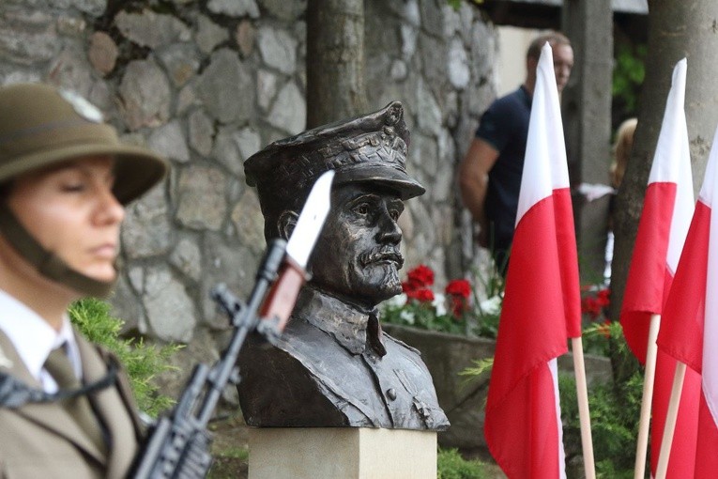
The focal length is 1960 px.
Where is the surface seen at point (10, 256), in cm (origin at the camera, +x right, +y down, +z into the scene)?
(-55, 3, 307)

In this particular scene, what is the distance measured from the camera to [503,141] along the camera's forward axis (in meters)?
10.7

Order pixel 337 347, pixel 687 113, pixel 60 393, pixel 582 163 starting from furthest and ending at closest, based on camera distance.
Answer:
pixel 582 163
pixel 687 113
pixel 337 347
pixel 60 393

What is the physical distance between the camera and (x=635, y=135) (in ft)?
27.5

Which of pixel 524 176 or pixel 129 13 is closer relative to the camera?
pixel 524 176

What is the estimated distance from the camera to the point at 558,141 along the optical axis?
6492 millimetres

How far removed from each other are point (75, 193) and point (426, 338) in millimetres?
5953

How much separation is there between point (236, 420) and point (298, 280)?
20.2 ft

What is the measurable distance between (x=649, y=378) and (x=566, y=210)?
0.64m

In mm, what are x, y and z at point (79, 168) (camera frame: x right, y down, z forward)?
(-444, -112, 3104)

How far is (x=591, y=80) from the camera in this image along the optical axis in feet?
40.0

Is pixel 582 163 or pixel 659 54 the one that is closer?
pixel 659 54

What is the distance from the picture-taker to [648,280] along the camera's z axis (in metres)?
6.46

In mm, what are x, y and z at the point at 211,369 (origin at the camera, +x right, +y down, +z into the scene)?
(-233, 206, 3101)

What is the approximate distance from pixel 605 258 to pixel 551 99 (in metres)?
5.29

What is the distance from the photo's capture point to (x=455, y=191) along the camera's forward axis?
12632 millimetres

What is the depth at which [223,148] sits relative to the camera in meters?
10.0

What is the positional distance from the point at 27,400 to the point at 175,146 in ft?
22.5

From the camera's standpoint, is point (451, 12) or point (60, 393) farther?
point (451, 12)

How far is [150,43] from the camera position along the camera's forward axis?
960cm

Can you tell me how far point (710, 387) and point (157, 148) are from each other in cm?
431

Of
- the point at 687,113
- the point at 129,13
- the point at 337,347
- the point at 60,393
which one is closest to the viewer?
the point at 60,393

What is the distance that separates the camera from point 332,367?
5.72 meters
